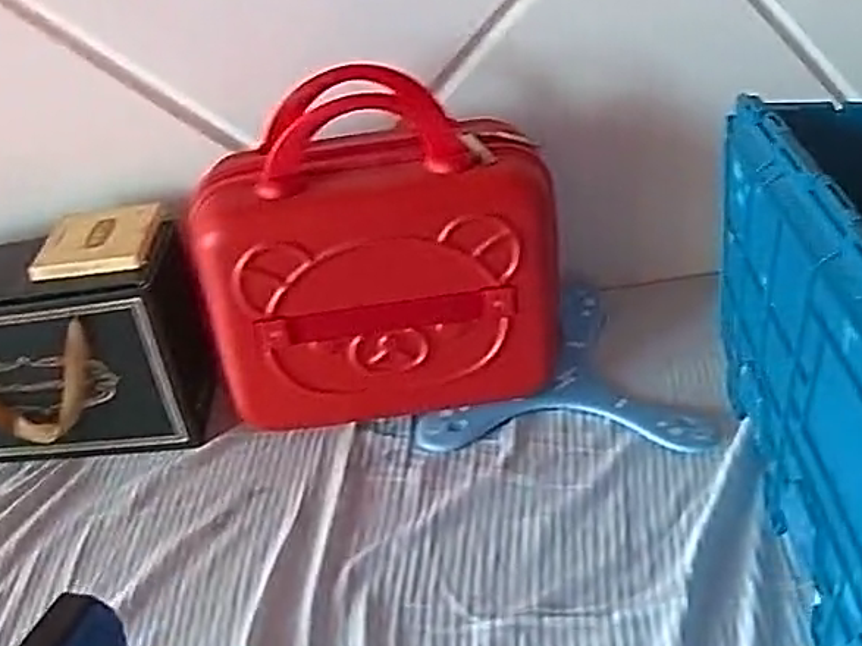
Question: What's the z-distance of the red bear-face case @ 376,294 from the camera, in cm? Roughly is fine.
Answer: 70

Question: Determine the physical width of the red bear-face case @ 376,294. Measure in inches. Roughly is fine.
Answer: 11

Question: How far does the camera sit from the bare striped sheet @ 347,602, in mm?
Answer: 643

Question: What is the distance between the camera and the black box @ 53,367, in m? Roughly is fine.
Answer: 0.70

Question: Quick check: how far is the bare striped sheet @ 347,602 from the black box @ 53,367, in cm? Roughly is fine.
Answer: 32

